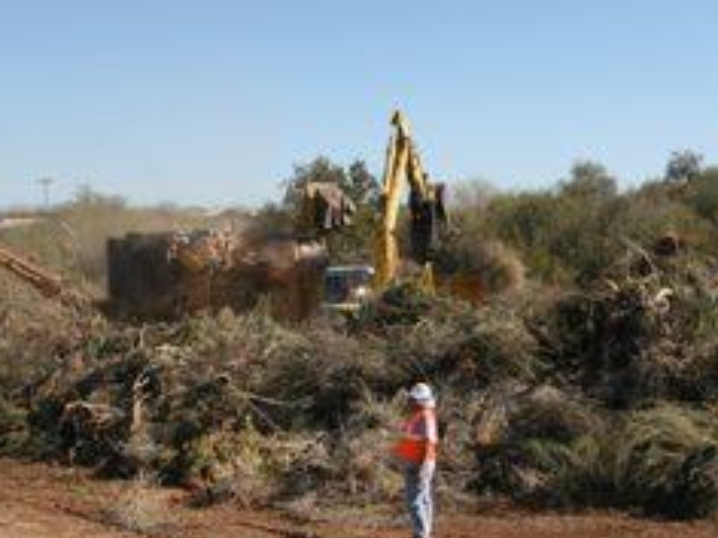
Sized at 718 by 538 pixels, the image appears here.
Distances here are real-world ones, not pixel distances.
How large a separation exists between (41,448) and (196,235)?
8.27m

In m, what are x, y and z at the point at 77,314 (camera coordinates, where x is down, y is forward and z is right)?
(0.59, 20.47, -3.62)

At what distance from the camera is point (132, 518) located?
536 inches

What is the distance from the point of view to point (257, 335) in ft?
56.9

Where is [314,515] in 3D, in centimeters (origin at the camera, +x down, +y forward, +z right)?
(214, 1374, -38)

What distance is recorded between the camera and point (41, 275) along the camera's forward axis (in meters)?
22.8

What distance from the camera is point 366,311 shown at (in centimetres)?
1797

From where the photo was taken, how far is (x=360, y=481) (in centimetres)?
1438

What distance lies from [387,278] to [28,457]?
18.0ft

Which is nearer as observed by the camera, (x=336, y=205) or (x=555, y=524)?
(x=555, y=524)

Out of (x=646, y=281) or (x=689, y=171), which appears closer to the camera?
(x=646, y=281)

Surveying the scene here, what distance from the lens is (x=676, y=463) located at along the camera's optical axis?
1340 cm

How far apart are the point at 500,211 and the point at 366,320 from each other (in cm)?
1303

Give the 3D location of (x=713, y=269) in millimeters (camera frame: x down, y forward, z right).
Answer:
(1, 16408, 3699)

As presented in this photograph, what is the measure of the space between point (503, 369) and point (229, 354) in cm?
307

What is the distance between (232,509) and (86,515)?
4.24 feet

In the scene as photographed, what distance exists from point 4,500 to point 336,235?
1214 centimetres

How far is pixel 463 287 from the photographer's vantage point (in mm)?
21842

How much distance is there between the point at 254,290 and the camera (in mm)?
23486

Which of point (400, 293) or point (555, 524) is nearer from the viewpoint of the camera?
point (555, 524)

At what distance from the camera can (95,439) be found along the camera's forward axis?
1659cm

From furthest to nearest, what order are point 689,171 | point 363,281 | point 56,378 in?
point 689,171, point 363,281, point 56,378

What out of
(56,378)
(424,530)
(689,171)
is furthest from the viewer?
(689,171)
